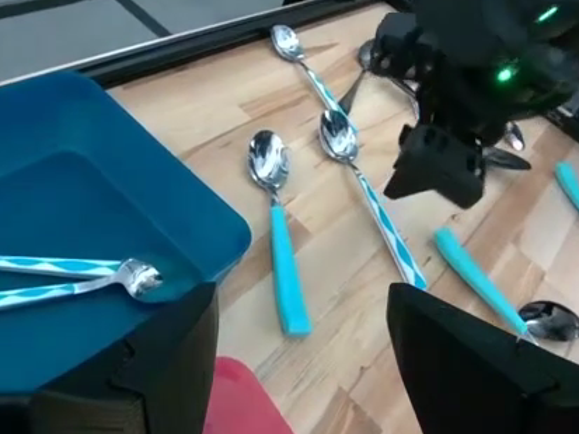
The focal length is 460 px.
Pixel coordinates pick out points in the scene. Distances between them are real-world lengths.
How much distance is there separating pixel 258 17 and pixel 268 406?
0.464 metres

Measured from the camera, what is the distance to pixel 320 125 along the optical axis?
0.462 meters

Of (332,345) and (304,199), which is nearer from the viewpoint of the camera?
(332,345)

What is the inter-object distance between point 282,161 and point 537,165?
14.21 inches

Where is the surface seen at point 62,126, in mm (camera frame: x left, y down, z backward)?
(170, -68, -330)

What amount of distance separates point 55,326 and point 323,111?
34.3 cm

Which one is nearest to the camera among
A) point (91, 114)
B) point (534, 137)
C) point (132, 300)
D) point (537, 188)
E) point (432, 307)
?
point (432, 307)

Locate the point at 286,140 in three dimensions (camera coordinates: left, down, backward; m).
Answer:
(0.003, -0.075, -0.448)

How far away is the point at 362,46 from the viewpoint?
23.47 inches

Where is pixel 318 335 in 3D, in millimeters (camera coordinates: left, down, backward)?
(-21, 86, -329)

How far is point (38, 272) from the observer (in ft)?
0.907

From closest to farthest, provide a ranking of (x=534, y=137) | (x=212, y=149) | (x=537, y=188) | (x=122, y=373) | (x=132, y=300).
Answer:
1. (x=122, y=373)
2. (x=132, y=300)
3. (x=212, y=149)
4. (x=537, y=188)
5. (x=534, y=137)

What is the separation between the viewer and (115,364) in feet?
0.208

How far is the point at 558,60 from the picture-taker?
271 millimetres

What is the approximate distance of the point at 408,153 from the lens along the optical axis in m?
0.287

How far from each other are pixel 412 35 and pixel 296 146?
0.559 ft

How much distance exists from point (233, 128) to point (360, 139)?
14.3 cm

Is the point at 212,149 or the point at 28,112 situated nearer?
the point at 28,112

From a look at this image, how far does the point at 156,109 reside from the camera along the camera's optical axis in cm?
41.0

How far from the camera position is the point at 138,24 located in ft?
6.240

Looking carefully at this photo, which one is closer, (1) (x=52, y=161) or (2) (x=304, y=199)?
(1) (x=52, y=161)

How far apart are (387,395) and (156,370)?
0.955ft

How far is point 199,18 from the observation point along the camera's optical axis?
2087 mm
